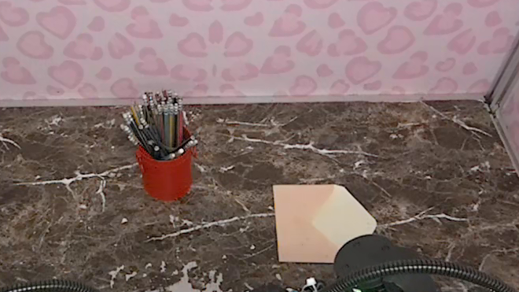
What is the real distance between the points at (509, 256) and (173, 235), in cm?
57.2
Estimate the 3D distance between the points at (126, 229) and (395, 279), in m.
0.626
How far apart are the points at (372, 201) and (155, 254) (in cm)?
40.6
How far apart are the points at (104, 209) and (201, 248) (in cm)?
19.3
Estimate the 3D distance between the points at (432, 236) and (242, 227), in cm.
33.0
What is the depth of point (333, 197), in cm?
108.0
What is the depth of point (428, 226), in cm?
104.0
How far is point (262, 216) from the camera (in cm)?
105.3
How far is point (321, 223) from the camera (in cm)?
104.8
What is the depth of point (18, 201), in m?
1.080
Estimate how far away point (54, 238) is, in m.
1.029
